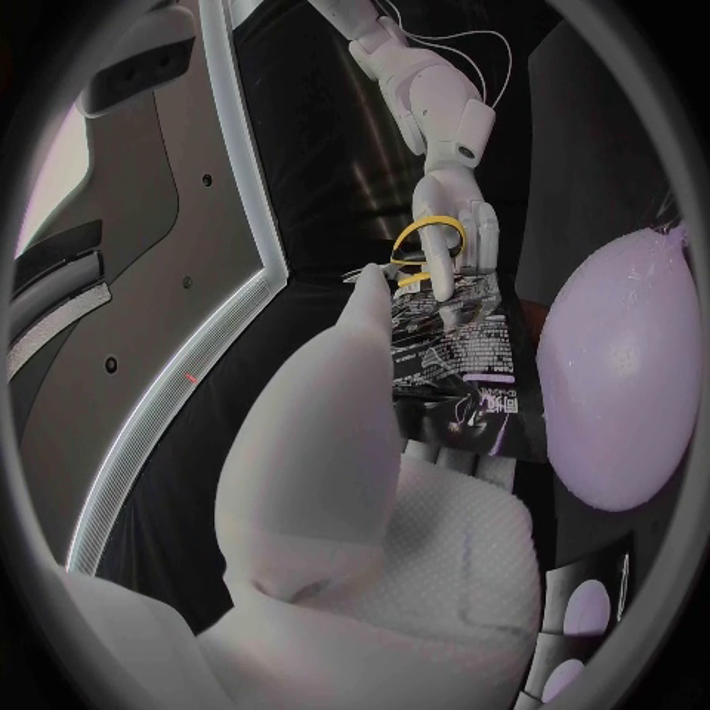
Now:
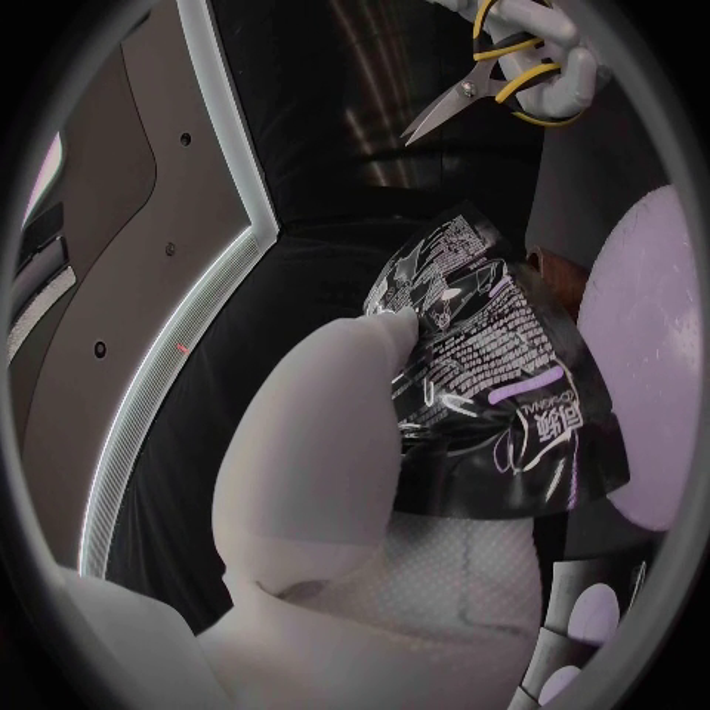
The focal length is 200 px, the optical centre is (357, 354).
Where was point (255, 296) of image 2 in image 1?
[264, 336]
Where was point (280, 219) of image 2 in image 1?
[290, 265]
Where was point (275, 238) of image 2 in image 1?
[285, 283]
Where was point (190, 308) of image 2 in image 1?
[201, 340]
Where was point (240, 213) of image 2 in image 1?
[253, 256]
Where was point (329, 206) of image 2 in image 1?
[336, 256]
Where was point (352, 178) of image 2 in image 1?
[359, 231]
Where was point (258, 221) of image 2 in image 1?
[270, 265]
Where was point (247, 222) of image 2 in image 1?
[260, 265]
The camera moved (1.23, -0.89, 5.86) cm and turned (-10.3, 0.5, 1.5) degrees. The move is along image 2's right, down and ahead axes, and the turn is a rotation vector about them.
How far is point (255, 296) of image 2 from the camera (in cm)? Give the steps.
Same point in image 1: (264, 336)
Lens distortion: too large to triangulate
Depth ≈ 118.2 cm
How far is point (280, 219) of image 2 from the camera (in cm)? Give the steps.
Same point in image 1: (290, 265)
Lens distortion: too large to triangulate
Depth ≈ 145.7 cm
